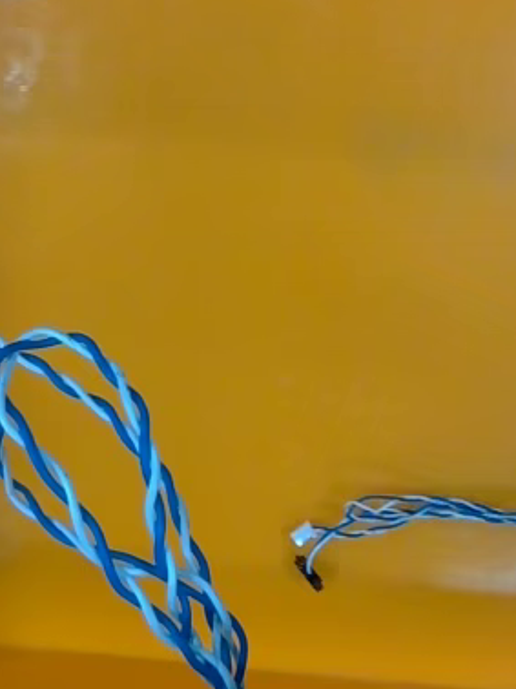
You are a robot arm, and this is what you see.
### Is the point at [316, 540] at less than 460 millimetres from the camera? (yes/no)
Yes.

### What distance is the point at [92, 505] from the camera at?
255 millimetres.

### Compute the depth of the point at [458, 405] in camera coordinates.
244 millimetres.

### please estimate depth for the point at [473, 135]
219 millimetres.

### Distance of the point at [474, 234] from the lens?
227 millimetres.

